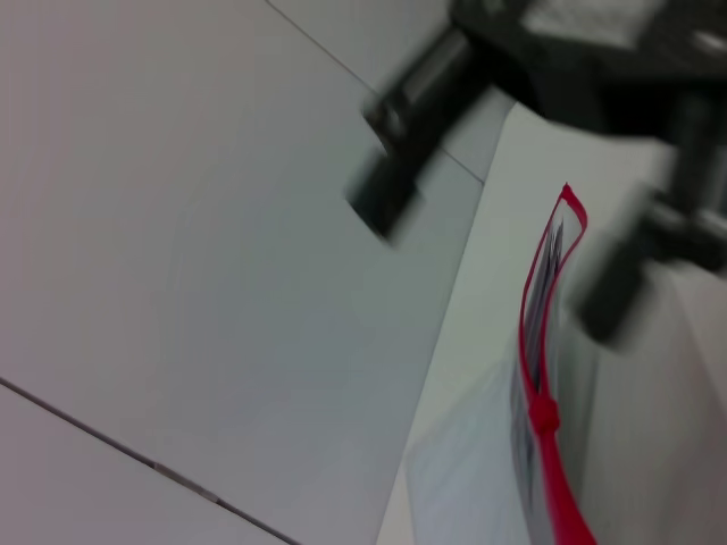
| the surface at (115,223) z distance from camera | 47cm. |
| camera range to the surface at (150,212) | 48cm. |
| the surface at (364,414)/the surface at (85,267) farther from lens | The surface at (364,414). |
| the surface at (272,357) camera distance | 50cm. |
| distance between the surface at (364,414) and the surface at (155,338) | 17cm. |
